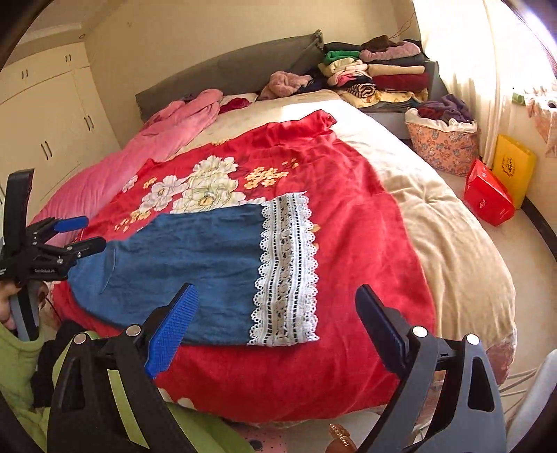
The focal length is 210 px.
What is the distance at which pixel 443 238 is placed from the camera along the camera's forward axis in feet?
0.721

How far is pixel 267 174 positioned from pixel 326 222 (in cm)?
21.5

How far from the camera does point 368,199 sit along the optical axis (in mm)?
318

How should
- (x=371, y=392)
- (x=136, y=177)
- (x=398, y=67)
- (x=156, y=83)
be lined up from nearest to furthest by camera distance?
1. (x=371, y=392)
2. (x=136, y=177)
3. (x=398, y=67)
4. (x=156, y=83)

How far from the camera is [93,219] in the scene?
0.529 metres

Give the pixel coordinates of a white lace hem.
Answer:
(287, 272)

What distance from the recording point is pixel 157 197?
1.635 ft

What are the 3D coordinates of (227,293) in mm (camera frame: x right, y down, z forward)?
(-57, 75, 238)

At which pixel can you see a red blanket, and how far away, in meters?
(352,223), 0.269 meters

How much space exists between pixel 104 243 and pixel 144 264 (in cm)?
13.2

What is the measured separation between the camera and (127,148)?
0.765 m

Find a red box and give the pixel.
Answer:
(487,199)

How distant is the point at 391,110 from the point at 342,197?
59.23 inches

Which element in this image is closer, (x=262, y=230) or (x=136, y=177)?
(x=262, y=230)

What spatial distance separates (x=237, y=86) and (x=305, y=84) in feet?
2.415

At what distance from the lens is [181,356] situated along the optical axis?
0.203 meters

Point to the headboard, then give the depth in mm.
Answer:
(226,77), 1702 mm

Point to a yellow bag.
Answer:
[514,167]

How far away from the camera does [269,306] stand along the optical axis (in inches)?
8.23

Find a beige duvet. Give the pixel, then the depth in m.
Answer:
(453,244), 0.208 m

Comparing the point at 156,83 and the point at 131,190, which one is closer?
the point at 131,190

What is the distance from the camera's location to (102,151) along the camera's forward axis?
2038 millimetres

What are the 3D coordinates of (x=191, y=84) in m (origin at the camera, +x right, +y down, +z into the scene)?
(-0.890, -1.530, 1.742)
